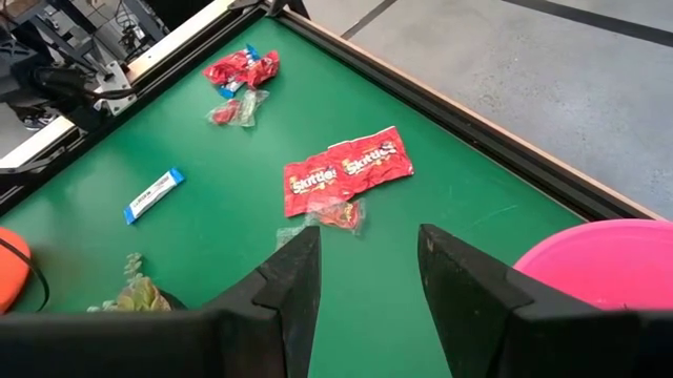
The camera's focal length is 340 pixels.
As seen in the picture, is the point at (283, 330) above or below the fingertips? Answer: below
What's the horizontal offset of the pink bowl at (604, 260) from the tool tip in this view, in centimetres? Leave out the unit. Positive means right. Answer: 13.5
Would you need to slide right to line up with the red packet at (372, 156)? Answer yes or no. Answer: yes
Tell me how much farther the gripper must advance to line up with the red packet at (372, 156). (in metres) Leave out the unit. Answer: 0.271
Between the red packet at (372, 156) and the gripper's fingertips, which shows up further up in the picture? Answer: the red packet at (372, 156)
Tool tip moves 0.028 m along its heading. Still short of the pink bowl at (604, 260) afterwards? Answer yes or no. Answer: yes
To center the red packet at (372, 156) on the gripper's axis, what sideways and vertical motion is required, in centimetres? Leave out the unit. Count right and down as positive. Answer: (3.0, 4.7)
